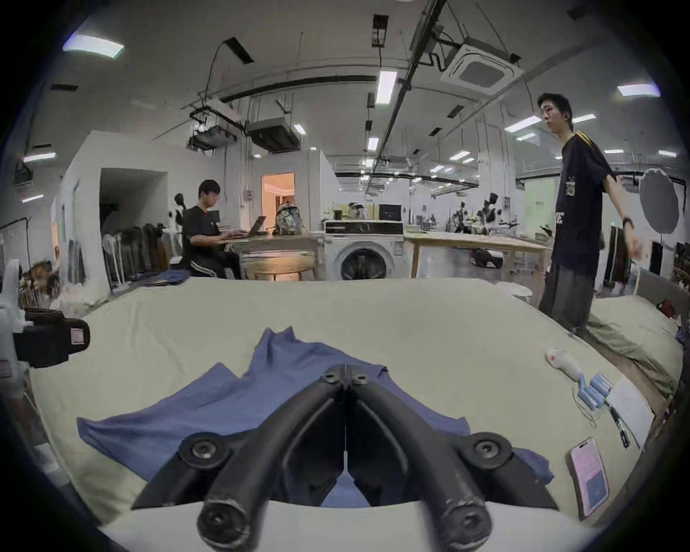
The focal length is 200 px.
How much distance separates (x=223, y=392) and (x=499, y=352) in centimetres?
65.7

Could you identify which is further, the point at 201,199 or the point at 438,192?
the point at 438,192

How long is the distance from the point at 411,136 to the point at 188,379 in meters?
9.757

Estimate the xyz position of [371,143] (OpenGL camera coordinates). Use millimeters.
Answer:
(906, 4577, -6103)

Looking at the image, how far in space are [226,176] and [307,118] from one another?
150.76 inches

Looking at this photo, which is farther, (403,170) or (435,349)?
(403,170)

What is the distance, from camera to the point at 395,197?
307.78 inches

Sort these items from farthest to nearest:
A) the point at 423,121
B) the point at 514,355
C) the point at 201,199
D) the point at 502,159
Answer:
the point at 423,121 → the point at 502,159 → the point at 201,199 → the point at 514,355

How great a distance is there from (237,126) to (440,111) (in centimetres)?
705.5

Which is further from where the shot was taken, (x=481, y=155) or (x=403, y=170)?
(x=403, y=170)

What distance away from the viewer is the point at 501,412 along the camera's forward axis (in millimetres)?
247

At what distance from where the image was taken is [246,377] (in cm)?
36.4

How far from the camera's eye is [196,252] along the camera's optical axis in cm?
151.0

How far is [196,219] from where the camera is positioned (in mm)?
1485

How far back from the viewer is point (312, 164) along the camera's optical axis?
5.795 meters

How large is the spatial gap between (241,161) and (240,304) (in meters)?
6.403

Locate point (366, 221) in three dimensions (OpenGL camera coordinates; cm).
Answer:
(15.2, 39.3, -143.6)

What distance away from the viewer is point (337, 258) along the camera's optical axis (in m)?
1.524

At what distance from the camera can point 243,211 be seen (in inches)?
223.90

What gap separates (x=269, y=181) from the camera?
247.19 inches

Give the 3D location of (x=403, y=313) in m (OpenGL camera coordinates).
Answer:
(0.200, -0.126, -0.670)

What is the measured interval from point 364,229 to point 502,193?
623.2cm

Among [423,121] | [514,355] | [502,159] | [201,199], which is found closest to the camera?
[514,355]
